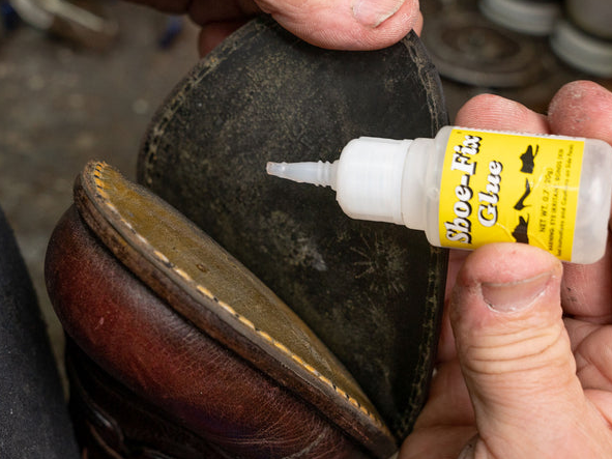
- Width of the glue bottle at (x=475, y=189) please. In inches, please.
- 1.0 inches
- longest dimension the glue bottle at (x=475, y=189)
In inches, please.
- 2.8 inches
- i need the depth for the glue bottle at (x=475, y=189)
In inches, please.
- 7.9 inches
